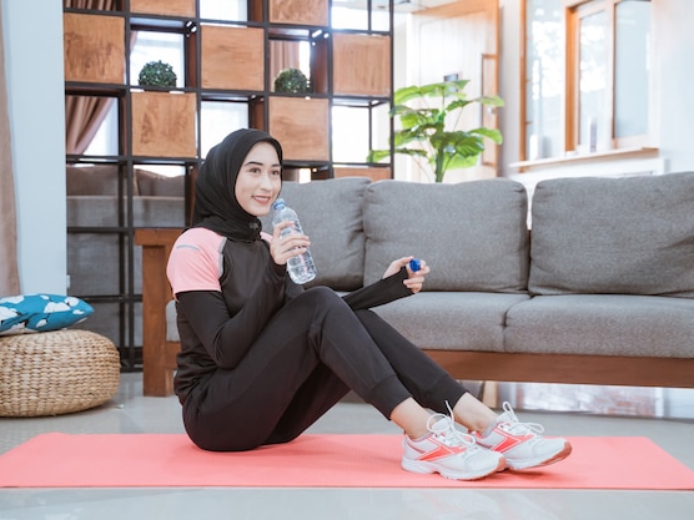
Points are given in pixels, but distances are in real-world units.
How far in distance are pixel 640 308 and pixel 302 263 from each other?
131 cm

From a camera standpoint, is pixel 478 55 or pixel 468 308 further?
pixel 478 55

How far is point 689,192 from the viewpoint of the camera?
339 centimetres

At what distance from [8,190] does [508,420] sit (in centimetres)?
251

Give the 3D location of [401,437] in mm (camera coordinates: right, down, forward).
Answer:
(157, 513, 2735)

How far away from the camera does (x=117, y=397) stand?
367 cm

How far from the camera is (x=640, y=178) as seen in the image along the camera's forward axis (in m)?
3.53

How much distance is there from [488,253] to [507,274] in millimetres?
109

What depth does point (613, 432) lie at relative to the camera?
2.92m

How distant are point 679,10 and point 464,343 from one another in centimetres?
336

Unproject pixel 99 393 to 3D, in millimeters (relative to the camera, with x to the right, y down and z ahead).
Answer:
(-887, 478, 3389)

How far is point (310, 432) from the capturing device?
9.47 ft

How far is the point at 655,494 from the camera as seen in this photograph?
2.11 meters

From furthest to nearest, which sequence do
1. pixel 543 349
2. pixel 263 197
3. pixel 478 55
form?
pixel 478 55, pixel 543 349, pixel 263 197

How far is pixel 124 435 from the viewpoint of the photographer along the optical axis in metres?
2.82

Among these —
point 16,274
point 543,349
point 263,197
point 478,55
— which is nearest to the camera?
point 263,197

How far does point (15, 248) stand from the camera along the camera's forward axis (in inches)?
153

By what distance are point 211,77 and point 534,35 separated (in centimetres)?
387

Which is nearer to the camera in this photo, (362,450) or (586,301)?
(362,450)

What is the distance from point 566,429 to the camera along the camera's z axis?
294cm

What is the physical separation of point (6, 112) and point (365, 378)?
2.43m

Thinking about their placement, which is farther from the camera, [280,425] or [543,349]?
[543,349]

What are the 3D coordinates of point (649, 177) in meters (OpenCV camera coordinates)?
(1.13, -0.31, 3.50)
